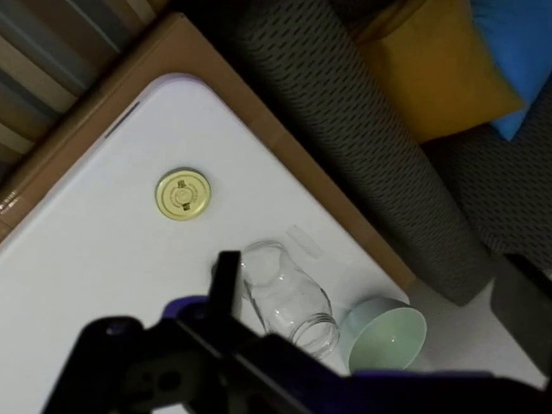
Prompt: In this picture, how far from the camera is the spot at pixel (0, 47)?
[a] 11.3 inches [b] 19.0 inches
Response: b

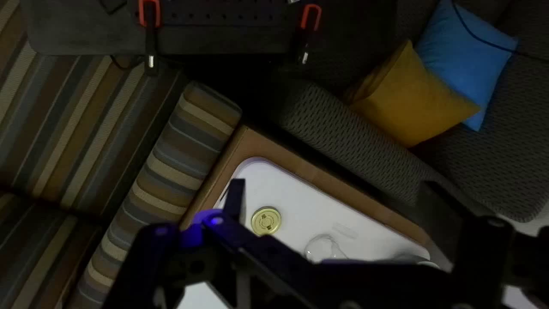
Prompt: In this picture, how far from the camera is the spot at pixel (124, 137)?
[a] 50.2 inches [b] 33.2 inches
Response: b

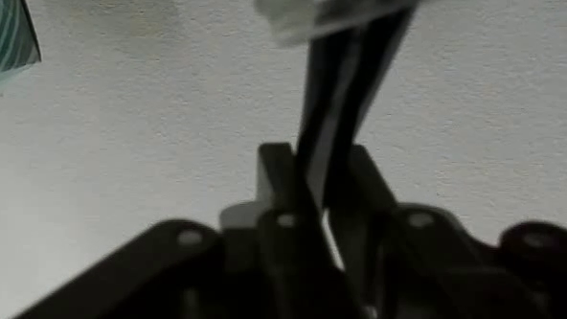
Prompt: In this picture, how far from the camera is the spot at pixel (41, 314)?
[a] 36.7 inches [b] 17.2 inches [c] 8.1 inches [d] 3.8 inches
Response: d

